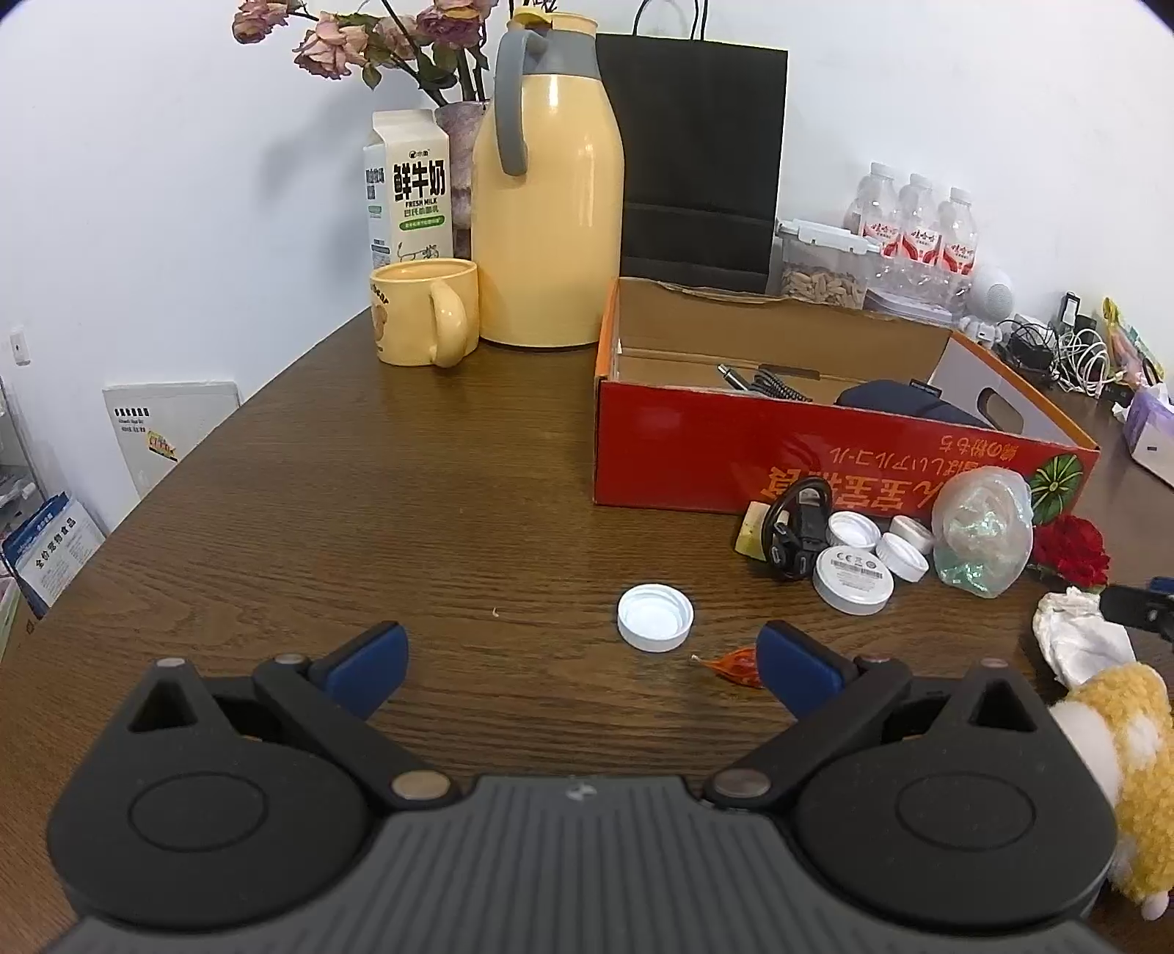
- State which way the open red cardboard box @ (807, 456) must move sideways for it to be horizontally centred in the photo.
- left
- Which horizontal direction in the frame leads the yellow jug to the open red cardboard box @ (807, 456)?
- right
- When the yellow jug is moved to the open red cardboard box @ (807, 456), is the motion up or down in the image?
- down
- In the robot's view, is the white bottle cap @ (656, 616) wider than 2 centimetres? Yes or no?
- yes
- Which way, closer to the camera or farther from it, must the yellow jug be carried to arrive at the white bottle cap @ (656, 616)?
- closer
- Picture-wise, does getting the white bottle cap @ (656, 616) to the yellow jug require moving it down or up?
- up
- Moving the open red cardboard box @ (807, 456) so it sits at the yellow jug: farther from the camera, or closer to the camera?
- farther
